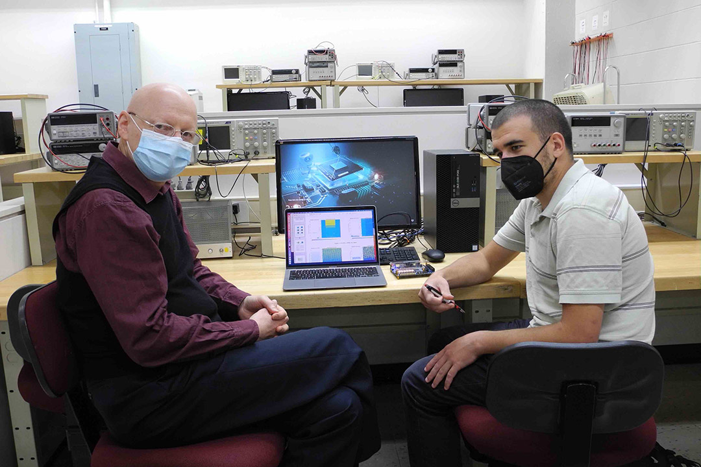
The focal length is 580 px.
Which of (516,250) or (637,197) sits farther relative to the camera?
(637,197)

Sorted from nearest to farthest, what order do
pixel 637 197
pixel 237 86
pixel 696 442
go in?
pixel 696 442, pixel 637 197, pixel 237 86

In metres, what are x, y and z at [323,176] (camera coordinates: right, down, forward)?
(-0.10, -0.22, 2.24)

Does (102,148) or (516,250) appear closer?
(516,250)

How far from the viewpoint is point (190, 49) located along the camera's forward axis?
21.9 ft

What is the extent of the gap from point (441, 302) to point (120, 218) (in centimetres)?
90

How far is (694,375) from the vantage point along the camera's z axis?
8.58ft

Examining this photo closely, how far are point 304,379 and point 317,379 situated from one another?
31mm

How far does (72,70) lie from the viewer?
21.6 feet

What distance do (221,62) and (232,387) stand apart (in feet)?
19.7

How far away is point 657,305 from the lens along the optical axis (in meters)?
2.47

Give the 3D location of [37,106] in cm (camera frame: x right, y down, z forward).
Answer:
(-241, -99, 450)

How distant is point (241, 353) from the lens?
4.52 ft

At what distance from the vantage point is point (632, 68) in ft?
16.9

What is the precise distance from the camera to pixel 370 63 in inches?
249

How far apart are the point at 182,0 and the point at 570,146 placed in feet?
20.2

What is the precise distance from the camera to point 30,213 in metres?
2.11

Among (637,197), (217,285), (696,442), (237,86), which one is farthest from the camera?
(237,86)

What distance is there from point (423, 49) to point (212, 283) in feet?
19.0

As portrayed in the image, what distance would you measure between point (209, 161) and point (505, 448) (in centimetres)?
148

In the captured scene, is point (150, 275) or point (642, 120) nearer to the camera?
point (150, 275)

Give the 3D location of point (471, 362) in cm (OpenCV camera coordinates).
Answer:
(30, 32, 146)

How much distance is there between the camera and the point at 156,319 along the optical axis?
1.24m
